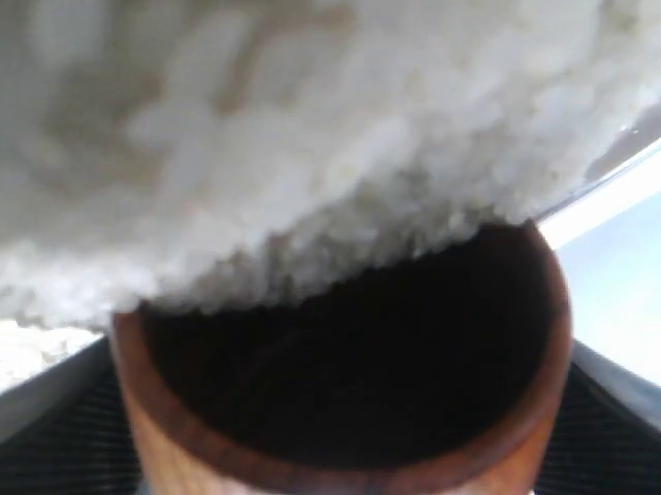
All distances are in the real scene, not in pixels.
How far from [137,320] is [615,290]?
0.58m

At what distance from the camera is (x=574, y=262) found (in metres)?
0.57

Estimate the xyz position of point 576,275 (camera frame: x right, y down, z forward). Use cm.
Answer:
(27.5, 5.5, 57.1)

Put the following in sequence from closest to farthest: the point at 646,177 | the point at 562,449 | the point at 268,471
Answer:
the point at 268,471 → the point at 562,449 → the point at 646,177

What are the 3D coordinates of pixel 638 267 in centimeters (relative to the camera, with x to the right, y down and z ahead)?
(32.2, 4.3, 53.5)

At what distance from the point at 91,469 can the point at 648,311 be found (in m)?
0.57

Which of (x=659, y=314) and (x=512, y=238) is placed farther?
(x=659, y=314)

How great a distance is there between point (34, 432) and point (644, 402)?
3.41 inches

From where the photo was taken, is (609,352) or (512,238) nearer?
(512,238)

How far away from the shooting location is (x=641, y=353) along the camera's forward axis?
1.718 feet

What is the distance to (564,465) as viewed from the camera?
0.09 m

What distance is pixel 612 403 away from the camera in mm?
77

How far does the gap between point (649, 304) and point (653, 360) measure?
2.19 inches

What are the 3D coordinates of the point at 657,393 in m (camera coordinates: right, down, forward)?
(0.050, 0.026, 0.079)

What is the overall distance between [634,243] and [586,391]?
1.760ft

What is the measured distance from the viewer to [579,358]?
0.09 m

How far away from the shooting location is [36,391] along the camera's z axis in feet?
0.26

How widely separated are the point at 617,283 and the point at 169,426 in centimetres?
58.1

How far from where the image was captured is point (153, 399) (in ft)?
0.22

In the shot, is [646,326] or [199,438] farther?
[646,326]

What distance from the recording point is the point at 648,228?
0.53 metres

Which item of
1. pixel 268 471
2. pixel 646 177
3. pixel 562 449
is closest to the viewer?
pixel 268 471

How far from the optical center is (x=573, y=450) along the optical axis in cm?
8.7
